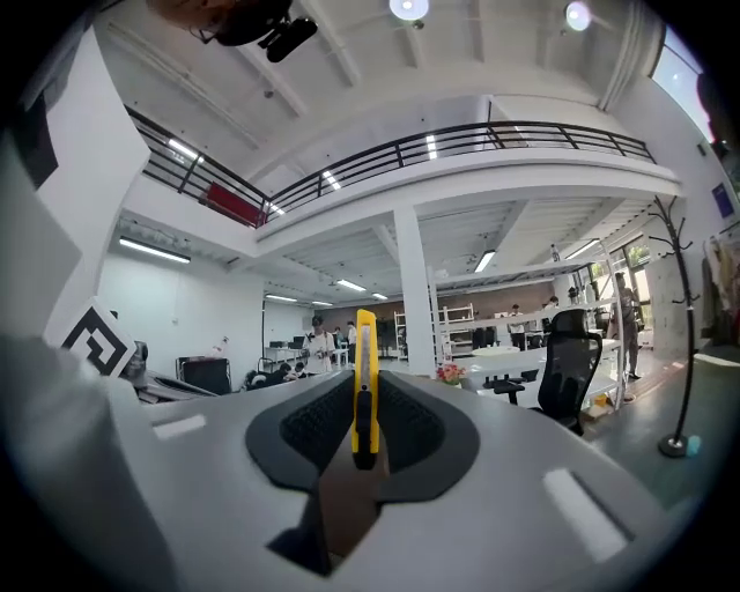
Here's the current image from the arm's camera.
how far past the surface at 222,245 is the surface at 435,250, depth-wise
I need it in m. Just the number. -> 1.15
what depth is the surface at 502,334 at
I need it in m. Just the number. -> 4.81
Check whether the surface at 253,380 lies at a greater depth than the surface at 257,345. -> nope
depth of the surface at 266,213
I need it in m. Just the number. -> 2.73
Please compute the straight-line distance between the surface at 257,345 and the surface at 502,334. I need it in m. Just the number. -> 6.99
